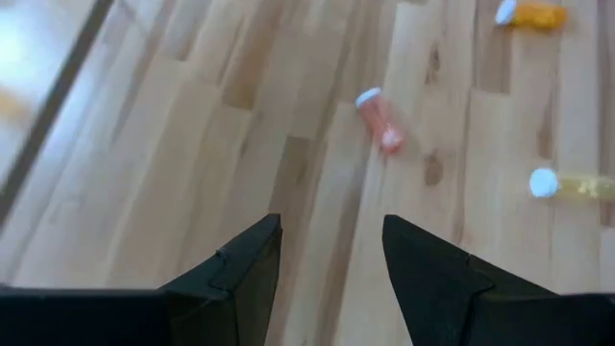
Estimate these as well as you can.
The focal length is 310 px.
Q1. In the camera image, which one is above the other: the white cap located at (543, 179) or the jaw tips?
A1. the white cap located at (543, 179)

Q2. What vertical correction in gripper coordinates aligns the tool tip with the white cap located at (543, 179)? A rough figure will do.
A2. down by 45 mm

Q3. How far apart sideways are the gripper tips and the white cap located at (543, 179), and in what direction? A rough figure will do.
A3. right by 206 mm

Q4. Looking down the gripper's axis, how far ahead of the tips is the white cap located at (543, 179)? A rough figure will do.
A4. approximately 172 mm

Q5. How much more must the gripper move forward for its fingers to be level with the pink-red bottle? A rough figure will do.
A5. approximately 234 mm

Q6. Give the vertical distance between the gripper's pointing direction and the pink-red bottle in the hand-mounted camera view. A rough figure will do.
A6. up by 14 mm

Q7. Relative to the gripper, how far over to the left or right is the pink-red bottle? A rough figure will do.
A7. right by 55 mm

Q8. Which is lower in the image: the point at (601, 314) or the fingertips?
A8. the point at (601, 314)

